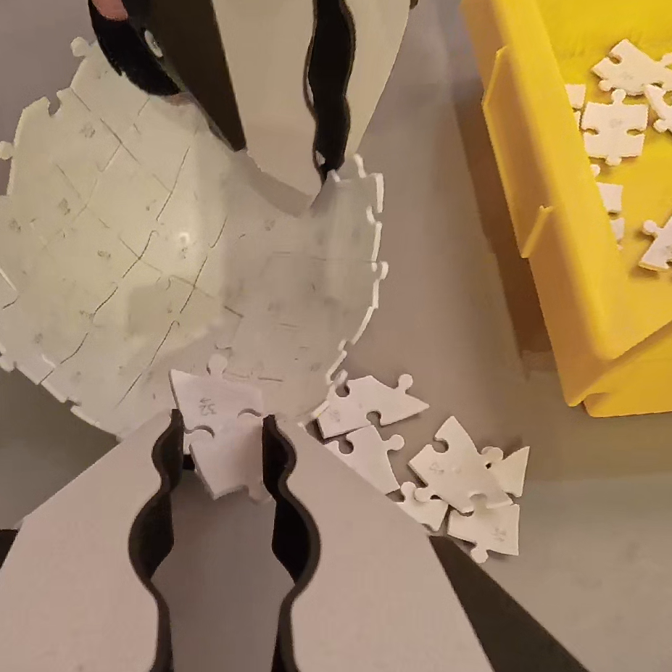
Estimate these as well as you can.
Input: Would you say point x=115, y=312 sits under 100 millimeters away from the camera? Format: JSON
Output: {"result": false}
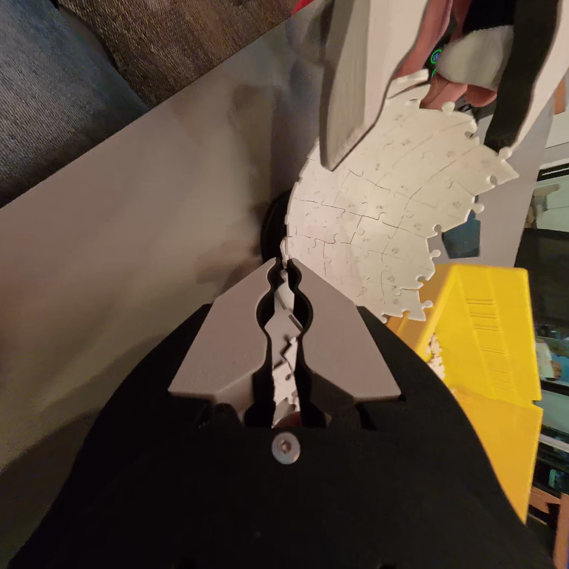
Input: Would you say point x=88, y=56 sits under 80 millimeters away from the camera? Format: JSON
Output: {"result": false}
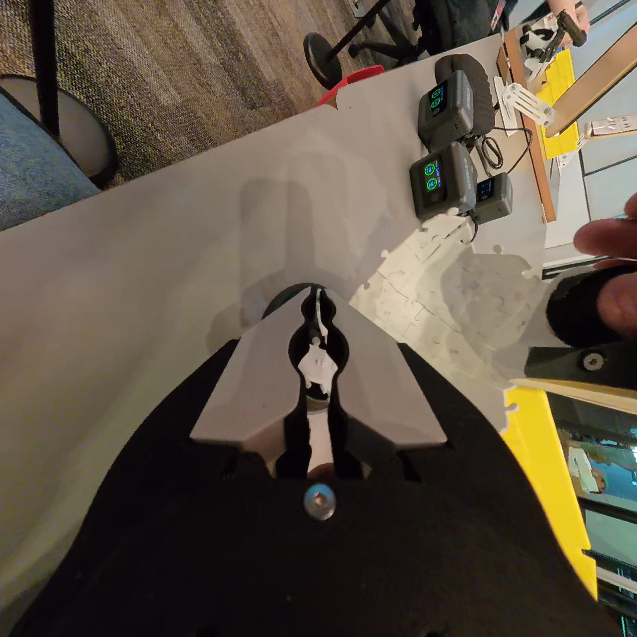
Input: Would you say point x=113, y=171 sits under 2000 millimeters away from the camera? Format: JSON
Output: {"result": true}
